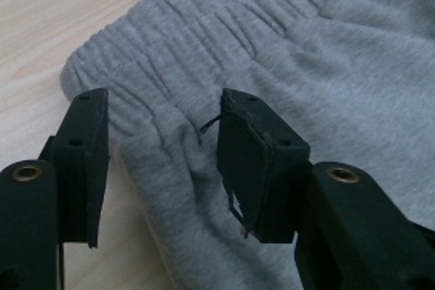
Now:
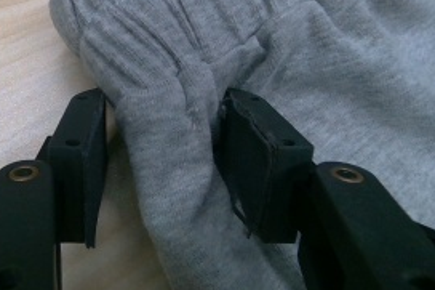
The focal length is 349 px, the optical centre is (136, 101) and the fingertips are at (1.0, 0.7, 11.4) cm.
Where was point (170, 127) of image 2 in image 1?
[152, 161]
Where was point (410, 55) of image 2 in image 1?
[333, 97]
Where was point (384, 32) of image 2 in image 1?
[307, 80]
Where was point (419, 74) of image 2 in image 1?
[341, 109]
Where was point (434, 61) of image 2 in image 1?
[352, 102]
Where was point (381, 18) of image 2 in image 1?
[305, 72]
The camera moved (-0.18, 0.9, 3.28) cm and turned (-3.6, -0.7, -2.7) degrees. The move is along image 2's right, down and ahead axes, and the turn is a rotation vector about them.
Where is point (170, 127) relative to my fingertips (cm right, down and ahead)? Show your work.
Same point in image 1: (152, 161)
Lens distortion: small
With the camera's turn undone = (152, 161) rotated by (3.6, 0.7, 2.7) degrees = (154, 139)
Disparity in x = 154 − 170 = -16 px
Pixels from centre = 154 − 136 = 18 px
Depth = (focal length × move right − pixels from centre × move ahead) / disparity = (349 × (-0.18) − 18 × 3.28) / (-16) = (-62.82 − 59.04) / (-16) = -121.86 / (-16) = 7.6 cm
Right of the camera = (x − centre x) × depth / focal length = (170 − 136) × 7.6 / 349 = 0.7 cm
Down from the camera = (y − centre y) × depth / focal length = (127 − 101) × 7.6 / 349 = 0.6 cm
Offset = (right, down, depth) − fingertips = (0.7, 0.6, 7.6) − (1.0, 0.7, 11.4) = (-0.3, -0.1, -3.8) cm
Between the fingers? maybe
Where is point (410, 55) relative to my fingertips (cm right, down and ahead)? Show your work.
Same point in image 1: (333, 97)
Lens distortion: small
With the camera's turn undone = (333, 97) rotated by (3.6, 0.7, 2.7) degrees = (340, 84)
Disparity in x = 340 − 410 = -70 px
Pixels from centre = 340 − 136 = 204 px
Depth = (focal length × move right − pixels from centre × move ahead) / disparity = (349 × (-0.18) − 204 × 3.28) / (-70) = (-62.82 − 669.12) / (-70) = -731.94 / (-70) = 10.5 cm
Right of the camera ≈ 8.4 cm
Down from the camera ≈ -1.4 cm
Offset = (right, down, depth) − fingertips = (8.4, -1.4, 10.5) − (1.0, 0.7, 11.4) = (7.4, -2.1, -0.9) cm
Between the fingers? no
